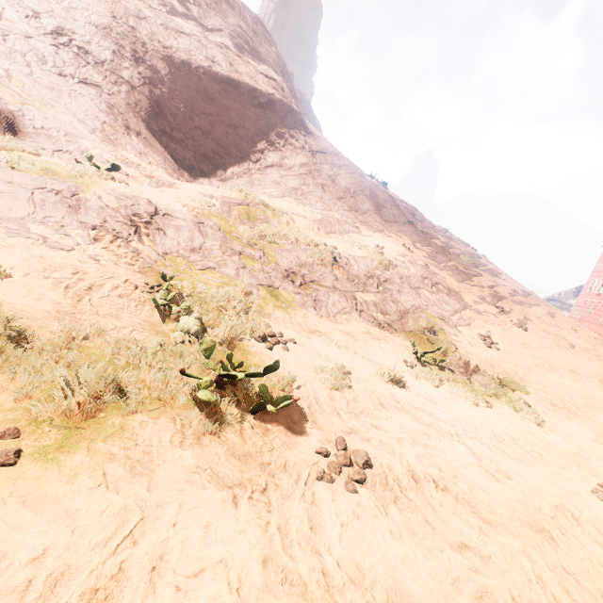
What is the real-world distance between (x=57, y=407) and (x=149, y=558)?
1581 millimetres

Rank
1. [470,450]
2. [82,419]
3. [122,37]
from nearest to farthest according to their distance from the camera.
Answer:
[82,419] → [470,450] → [122,37]

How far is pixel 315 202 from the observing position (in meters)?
13.9

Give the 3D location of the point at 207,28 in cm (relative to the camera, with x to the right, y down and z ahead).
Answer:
(-741, -2157, 2384)

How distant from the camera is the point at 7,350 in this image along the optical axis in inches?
112

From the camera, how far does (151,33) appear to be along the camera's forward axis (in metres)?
13.1

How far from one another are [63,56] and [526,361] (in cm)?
1802

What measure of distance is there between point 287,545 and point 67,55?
15076 millimetres

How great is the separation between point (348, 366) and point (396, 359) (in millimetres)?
1794

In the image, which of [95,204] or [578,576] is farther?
[95,204]

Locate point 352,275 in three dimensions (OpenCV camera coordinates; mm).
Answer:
(1623, -819, 9531)

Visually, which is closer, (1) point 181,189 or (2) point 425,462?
(2) point 425,462

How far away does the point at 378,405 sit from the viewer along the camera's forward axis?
451 cm

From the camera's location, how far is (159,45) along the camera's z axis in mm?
13070

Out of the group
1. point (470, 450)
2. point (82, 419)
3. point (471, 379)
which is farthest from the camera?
point (471, 379)

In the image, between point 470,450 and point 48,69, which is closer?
point 470,450

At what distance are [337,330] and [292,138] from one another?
43.1 feet

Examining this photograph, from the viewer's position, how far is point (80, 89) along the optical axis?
9.90 meters

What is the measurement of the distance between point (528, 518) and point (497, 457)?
108 centimetres

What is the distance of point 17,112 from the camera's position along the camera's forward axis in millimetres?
7574

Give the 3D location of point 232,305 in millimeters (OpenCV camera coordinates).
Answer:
(-1359, 83, 5918)

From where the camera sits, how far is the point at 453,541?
2557 millimetres

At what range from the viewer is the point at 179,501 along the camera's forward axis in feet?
6.94
